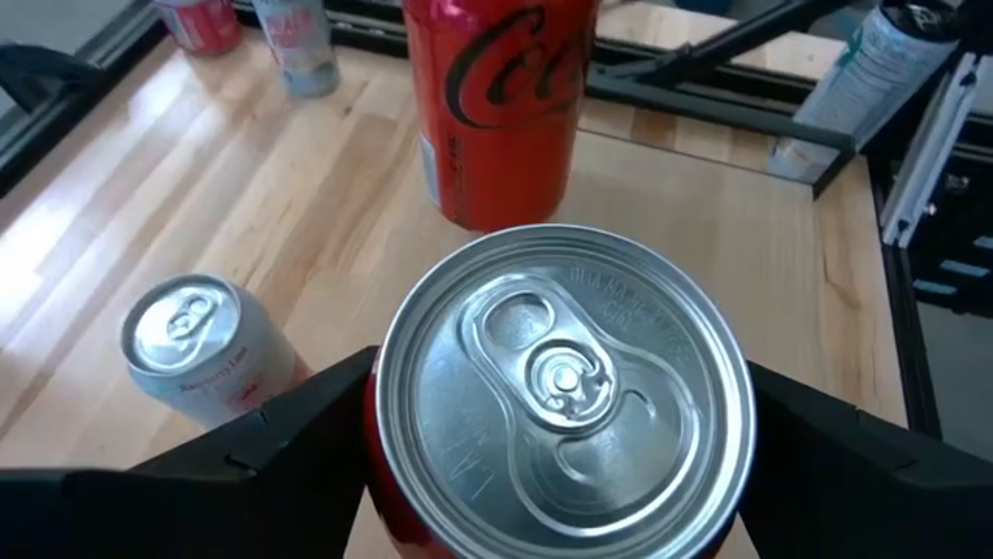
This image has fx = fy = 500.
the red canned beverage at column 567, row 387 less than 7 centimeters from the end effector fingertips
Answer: yes
